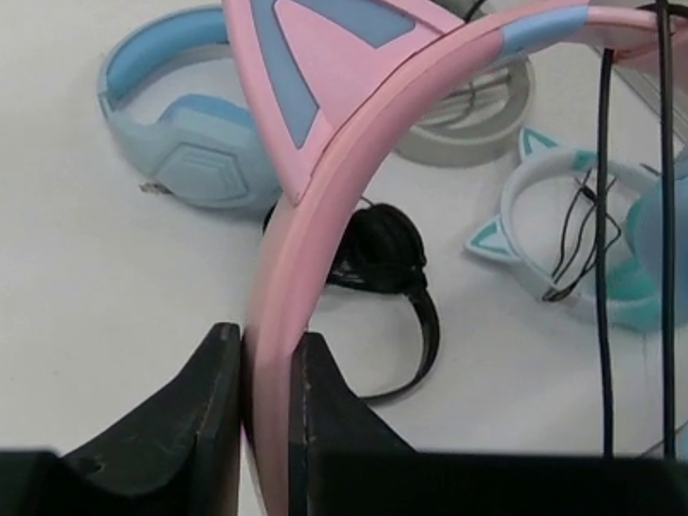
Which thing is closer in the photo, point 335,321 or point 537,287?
point 335,321

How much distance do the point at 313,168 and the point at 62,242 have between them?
457 millimetres

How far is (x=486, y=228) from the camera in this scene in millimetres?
609

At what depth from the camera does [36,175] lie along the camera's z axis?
549 millimetres

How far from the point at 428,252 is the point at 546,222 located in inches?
5.21

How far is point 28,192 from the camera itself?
53.9cm

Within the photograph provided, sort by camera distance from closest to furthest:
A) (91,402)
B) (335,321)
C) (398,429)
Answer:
(91,402)
(398,429)
(335,321)

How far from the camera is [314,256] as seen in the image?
12.5cm

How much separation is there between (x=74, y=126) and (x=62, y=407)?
25.8cm

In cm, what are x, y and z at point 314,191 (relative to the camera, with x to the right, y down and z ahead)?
(-0.5, -1.2, 12.1)

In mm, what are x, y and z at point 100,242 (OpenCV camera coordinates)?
(-197, -12, 532)

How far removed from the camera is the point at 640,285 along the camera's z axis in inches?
22.79

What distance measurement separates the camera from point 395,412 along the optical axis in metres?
0.520

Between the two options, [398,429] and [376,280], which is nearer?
[398,429]

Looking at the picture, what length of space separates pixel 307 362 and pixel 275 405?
20mm

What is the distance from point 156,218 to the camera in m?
0.556

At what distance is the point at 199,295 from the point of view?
0.530 metres

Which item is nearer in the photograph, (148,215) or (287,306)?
(287,306)

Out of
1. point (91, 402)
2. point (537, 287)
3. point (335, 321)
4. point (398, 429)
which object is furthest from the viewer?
point (537, 287)

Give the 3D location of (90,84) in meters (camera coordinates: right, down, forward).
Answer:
(-0.236, -0.161, 0.612)

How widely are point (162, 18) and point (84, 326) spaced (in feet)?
0.993

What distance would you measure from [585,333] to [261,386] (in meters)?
0.535

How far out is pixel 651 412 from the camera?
57.8cm
